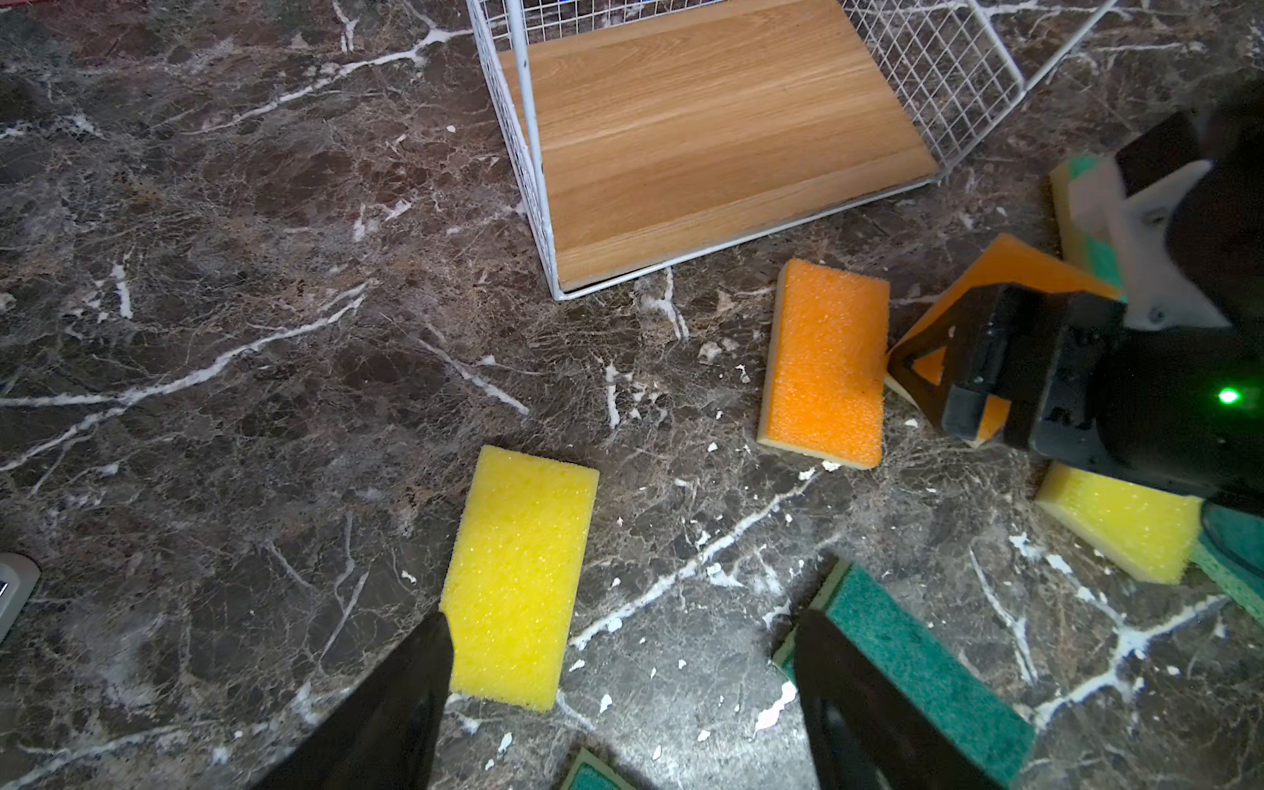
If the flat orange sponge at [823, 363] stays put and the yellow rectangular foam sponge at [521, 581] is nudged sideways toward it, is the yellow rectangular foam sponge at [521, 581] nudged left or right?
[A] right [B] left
A
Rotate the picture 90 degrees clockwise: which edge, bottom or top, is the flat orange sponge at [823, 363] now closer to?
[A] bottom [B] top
A
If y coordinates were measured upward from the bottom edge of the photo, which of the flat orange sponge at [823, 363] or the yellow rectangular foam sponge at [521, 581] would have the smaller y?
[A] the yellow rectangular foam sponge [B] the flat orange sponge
A
